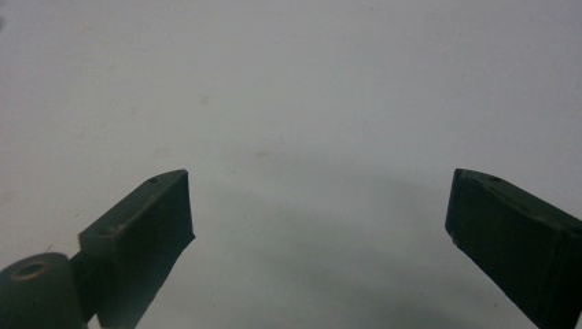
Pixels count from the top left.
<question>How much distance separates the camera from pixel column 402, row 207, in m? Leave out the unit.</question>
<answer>0.137</answer>
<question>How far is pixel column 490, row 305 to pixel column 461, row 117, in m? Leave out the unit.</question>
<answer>0.093</answer>
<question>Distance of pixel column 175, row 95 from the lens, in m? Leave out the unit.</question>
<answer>0.197</answer>
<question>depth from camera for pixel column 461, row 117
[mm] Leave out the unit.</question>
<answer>159</answer>
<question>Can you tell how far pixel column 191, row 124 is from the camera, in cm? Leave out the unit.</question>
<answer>18.1</answer>
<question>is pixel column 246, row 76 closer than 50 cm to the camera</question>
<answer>Yes</answer>
